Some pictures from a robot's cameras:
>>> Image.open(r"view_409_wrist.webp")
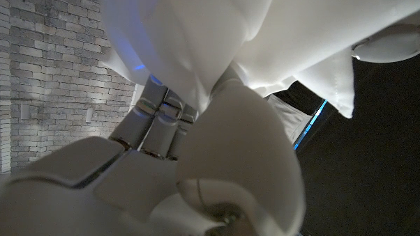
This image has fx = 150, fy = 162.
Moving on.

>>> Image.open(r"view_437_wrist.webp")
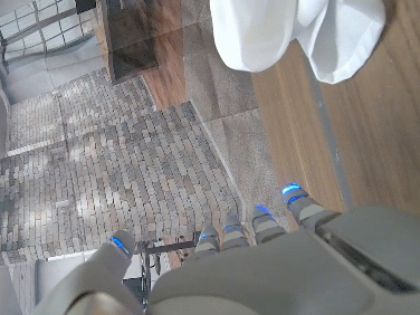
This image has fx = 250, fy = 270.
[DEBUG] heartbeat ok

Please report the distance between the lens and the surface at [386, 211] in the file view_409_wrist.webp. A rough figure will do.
1.2m

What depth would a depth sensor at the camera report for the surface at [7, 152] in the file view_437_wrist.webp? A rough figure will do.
0.6m

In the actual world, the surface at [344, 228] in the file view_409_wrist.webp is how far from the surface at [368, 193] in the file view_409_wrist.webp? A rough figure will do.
0.3m

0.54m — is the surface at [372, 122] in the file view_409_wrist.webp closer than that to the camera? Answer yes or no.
no

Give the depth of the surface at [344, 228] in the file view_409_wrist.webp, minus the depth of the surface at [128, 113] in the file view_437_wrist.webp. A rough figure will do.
0.7m

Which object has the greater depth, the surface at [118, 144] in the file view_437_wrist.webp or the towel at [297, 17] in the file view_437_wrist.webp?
the surface at [118, 144] in the file view_437_wrist.webp

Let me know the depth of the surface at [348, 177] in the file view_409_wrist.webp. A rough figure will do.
1.4m

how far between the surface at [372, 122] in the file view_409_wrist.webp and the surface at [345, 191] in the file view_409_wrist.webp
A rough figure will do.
0.6m

